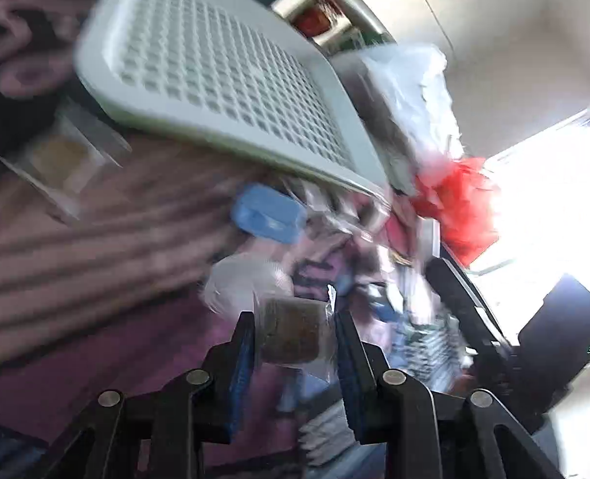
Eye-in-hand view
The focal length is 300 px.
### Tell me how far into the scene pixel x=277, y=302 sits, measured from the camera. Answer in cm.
Depth: 12.0 centimetres.

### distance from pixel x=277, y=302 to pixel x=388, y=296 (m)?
That's roughly 0.150 metres.

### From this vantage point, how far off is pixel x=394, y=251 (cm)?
Its depth is about 36.3 centimetres.

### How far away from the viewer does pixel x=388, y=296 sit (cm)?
Roughly 24.0 centimetres.

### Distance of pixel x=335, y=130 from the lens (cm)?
I'd estimate 34.5 centimetres.

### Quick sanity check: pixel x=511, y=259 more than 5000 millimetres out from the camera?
no

